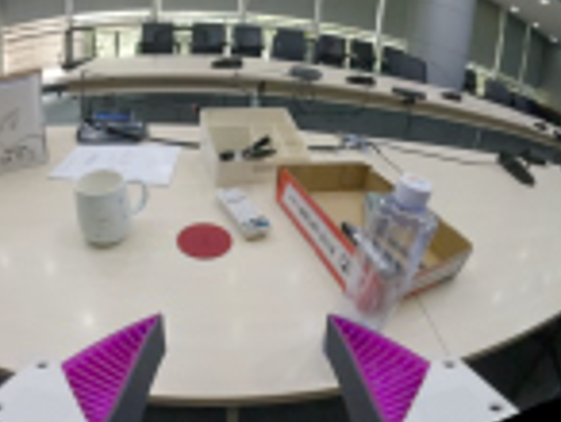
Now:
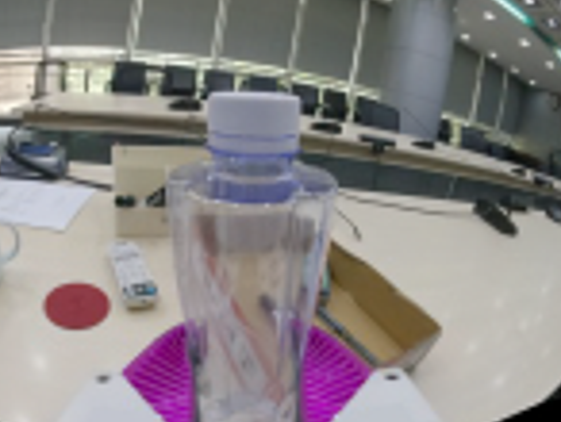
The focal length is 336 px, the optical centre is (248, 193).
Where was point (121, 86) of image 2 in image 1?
[153, 47]
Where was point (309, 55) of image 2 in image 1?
[334, 7]
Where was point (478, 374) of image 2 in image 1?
[502, 287]
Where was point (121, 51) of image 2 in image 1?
[146, 13]
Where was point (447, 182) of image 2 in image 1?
[474, 132]
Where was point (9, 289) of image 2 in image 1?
[140, 236]
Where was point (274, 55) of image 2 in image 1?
[300, 9]
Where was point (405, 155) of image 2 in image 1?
[434, 106]
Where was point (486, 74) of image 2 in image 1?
[508, 27]
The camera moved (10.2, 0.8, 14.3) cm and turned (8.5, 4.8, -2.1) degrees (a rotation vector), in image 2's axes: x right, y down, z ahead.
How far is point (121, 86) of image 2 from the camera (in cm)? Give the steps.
Match in image 1: (153, 47)
Lens distortion: too large to triangulate
Depth ≈ 439.9 cm
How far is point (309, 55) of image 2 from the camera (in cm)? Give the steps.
Match in image 1: (334, 7)
Lens distortion: too large to triangulate
Depth ≈ 560.8 cm
